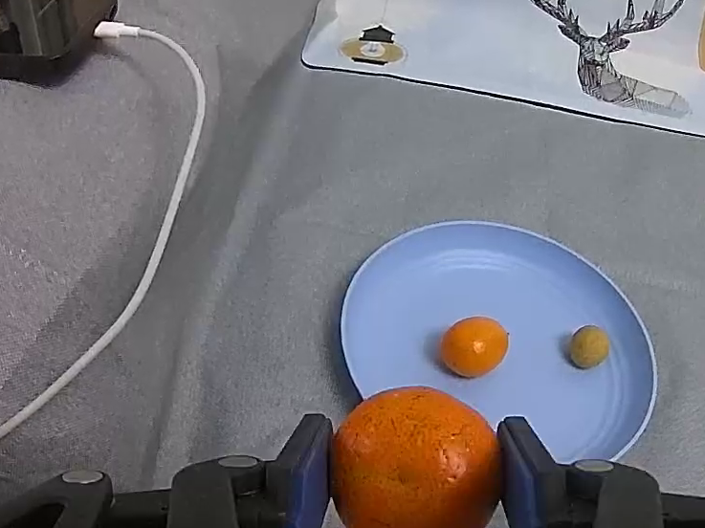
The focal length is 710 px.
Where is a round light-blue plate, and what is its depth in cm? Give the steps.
Pixel: (410, 280)
Edge pixels: (349, 283), (657, 381)
Span in pixels = √((657 − 349)² + (381 − 283)²) = 323 px
True span ≈ 19.5 cm
Depth = focal length × true span ÷ span in pixels = 710 × 19.5 ÷ 323 = 42.9 cm
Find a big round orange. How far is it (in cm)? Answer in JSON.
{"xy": [415, 472], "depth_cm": 12.5}
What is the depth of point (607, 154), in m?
0.595
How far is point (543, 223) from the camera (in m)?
0.522
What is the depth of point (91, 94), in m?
0.303
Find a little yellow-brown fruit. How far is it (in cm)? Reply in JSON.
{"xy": [589, 344], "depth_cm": 42.2}
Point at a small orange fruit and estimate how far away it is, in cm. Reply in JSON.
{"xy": [474, 344], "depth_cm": 39.5}
